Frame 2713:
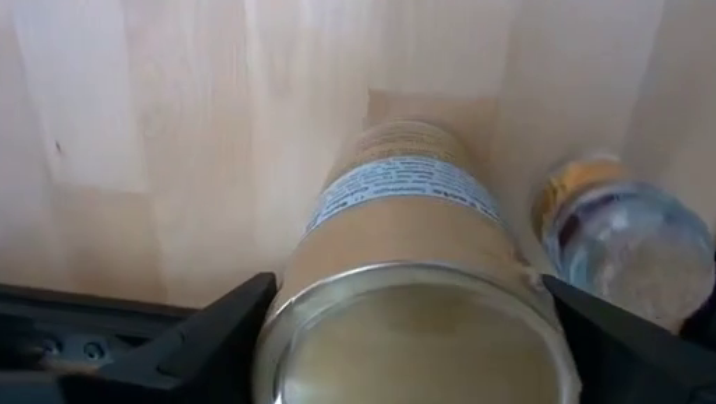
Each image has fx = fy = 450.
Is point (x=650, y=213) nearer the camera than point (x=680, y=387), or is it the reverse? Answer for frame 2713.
Point (x=680, y=387)
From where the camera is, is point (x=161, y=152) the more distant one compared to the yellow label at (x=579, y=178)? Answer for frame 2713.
Yep
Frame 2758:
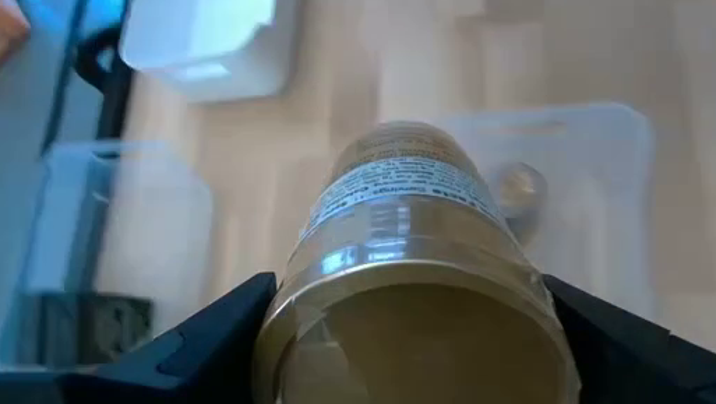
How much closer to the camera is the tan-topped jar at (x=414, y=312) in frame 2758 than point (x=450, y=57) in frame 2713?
86 mm
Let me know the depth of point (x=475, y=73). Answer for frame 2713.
164 mm
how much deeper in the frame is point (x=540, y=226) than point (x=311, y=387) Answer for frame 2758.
252 mm
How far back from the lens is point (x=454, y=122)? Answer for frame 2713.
171 mm
